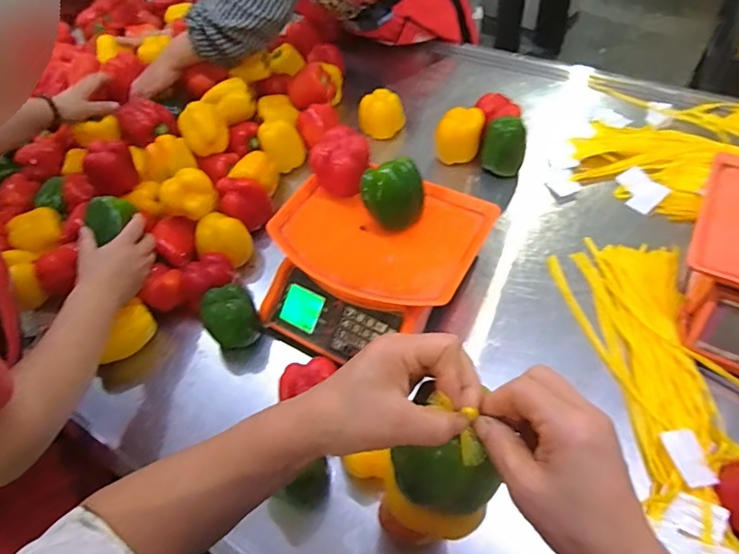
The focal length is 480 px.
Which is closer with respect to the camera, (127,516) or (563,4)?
(127,516)

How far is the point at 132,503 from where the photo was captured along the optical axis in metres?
0.366

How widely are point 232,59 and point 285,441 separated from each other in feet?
2.753

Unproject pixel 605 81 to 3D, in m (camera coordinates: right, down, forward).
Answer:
(0.512, -0.425, 1.032)

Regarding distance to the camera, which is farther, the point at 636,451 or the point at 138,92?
the point at 138,92

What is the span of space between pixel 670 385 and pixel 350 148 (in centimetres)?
52.6

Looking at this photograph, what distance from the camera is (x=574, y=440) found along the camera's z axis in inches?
11.19

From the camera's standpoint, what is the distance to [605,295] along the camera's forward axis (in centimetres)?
72.7

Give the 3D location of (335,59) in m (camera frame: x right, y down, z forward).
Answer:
(-0.080, -0.509, 1.106)

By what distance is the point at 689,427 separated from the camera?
580 millimetres

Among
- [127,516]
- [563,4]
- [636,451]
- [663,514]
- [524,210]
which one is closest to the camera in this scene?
[127,516]

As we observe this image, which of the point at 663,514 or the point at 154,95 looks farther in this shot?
the point at 154,95

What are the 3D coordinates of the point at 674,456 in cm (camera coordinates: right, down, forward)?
(34.8, 20.4, 56.0)

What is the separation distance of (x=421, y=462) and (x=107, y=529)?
234 mm

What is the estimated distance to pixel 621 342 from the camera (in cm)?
67.8

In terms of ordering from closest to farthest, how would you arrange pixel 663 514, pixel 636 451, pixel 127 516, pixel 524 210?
pixel 127 516 < pixel 663 514 < pixel 636 451 < pixel 524 210

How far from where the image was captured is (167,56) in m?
0.961

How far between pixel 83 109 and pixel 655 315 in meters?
1.049

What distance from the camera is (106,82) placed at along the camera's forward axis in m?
0.963

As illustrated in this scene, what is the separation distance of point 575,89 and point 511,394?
90.9cm

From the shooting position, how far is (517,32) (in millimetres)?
2473

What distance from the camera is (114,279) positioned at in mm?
649

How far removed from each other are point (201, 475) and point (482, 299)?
1.661 ft
